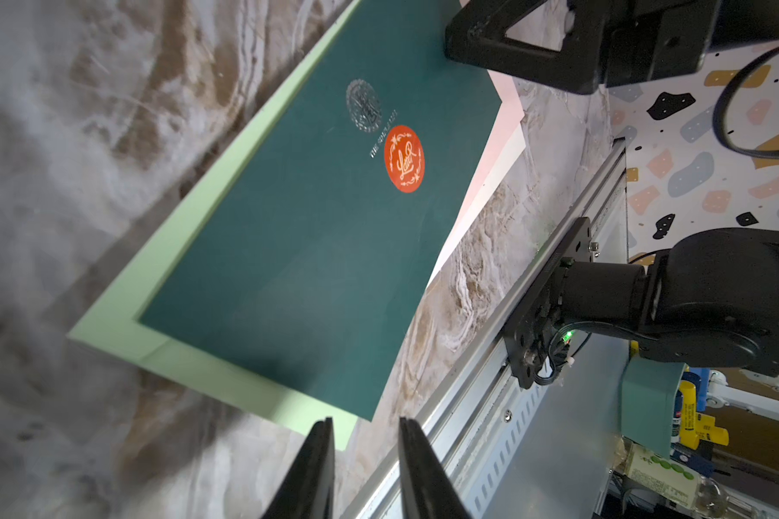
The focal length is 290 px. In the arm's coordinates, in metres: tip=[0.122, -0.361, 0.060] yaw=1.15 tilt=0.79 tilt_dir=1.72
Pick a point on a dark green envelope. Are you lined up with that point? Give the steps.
Dark green envelope: at (293, 289)
Spot straight below the gripper: (311, 392)
Gap right in the picture ~ -0.008 m
Gap up in the picture ~ 0.042 m
Picture right, in the arm's axes = (cos(yaw), sin(yaw)) = (cos(1.15), sin(1.15)) = (0.408, 0.913)
Picture up, in the arm's axes = (-sin(yaw), cos(yaw)) = (-0.913, 0.408)
Move = gap right * picture right + gap up * picture up = -0.008 * (0.408, 0.913) + 0.042 * (-0.913, 0.408) = (-0.042, 0.010) m
Target = tip + move = (0.122, -0.361) + (-0.042, 0.010) = (0.080, -0.351) m
Length of the move = sqrt((-0.042)**2 + 0.010**2) = 0.043 m
Lined up (within 0.02 m)? 0.043 >= 0.02, so no
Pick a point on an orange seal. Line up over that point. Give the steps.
Orange seal: at (403, 146)
Spot straight below the gripper: (311, 392)
Gap right in the picture ~ 0.052 m
Gap up in the picture ~ 0.104 m
Picture right, in the arm's axes = (cos(yaw), sin(yaw)) = (cos(1.15), sin(1.15)) = (0.408, 0.913)
Picture up, in the arm's axes = (-sin(yaw), cos(yaw)) = (-0.913, 0.408)
Move = gap right * picture right + gap up * picture up = 0.052 * (0.408, 0.913) + 0.104 * (-0.913, 0.408) = (-0.074, 0.090) m
Target = tip + move = (0.122, -0.361) + (-0.074, 0.090) = (0.048, -0.271) m
Length of the move = sqrt((-0.074)**2 + 0.090**2) = 0.117 m
Already lined up (within 0.02 m)? 0.117 >= 0.02, so no
